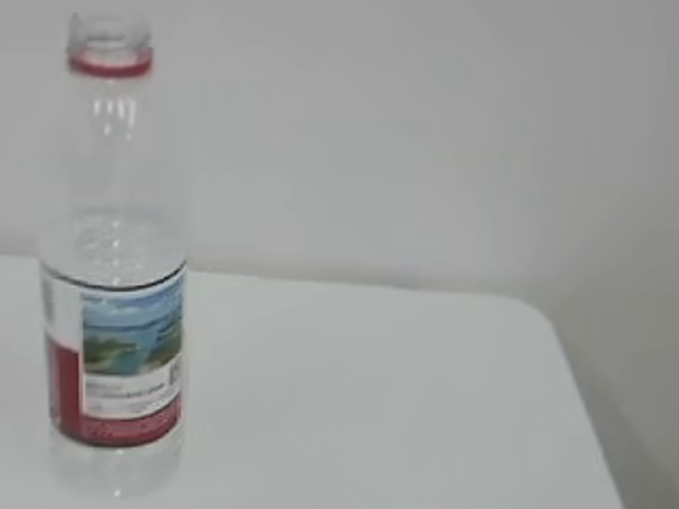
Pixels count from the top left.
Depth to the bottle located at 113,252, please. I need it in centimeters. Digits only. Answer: 41.6
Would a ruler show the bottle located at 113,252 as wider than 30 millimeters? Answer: yep
